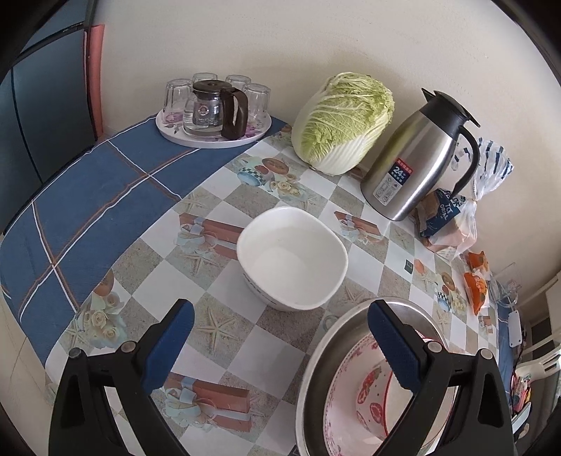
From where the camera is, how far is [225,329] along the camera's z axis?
0.212 meters

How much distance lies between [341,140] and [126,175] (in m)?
0.368

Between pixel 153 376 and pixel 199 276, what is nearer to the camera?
pixel 153 376

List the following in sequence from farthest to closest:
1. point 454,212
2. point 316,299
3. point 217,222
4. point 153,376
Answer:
point 454,212, point 217,222, point 316,299, point 153,376

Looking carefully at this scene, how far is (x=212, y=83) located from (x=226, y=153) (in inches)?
5.97

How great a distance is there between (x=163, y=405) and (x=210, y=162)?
364mm

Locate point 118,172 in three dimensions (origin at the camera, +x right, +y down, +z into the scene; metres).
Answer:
(-0.282, -0.120, 0.284)

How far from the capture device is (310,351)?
0.223 meters

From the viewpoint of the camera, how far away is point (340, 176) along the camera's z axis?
433 mm

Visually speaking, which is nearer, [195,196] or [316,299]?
[316,299]

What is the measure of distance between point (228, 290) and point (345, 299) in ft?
0.503

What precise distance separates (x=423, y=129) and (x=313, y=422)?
42.8cm

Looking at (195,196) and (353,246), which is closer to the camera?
(195,196)

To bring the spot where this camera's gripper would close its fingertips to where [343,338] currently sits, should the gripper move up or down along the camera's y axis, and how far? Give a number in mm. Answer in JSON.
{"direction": "down", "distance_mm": 58}

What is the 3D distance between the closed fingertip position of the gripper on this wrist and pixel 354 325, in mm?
109

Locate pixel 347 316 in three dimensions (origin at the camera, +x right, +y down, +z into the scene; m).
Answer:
(0.065, 0.072, 0.190)

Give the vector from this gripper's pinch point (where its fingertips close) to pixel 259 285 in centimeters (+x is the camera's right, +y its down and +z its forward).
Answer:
(-1.8, 0.4, 5.5)

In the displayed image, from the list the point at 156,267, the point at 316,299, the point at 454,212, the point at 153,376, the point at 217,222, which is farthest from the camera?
the point at 454,212

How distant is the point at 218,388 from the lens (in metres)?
0.175

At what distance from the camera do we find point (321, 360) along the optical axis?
162 mm

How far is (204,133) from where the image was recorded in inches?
14.41

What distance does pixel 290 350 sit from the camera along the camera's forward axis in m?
0.218

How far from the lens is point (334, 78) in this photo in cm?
27.8

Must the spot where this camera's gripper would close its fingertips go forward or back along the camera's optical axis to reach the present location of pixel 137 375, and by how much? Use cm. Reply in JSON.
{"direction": "back", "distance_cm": 8.0}

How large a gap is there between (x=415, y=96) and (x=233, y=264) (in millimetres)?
490

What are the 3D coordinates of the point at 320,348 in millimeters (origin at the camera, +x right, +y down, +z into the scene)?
(35, 92, 166)

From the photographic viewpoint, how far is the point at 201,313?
0.214 metres
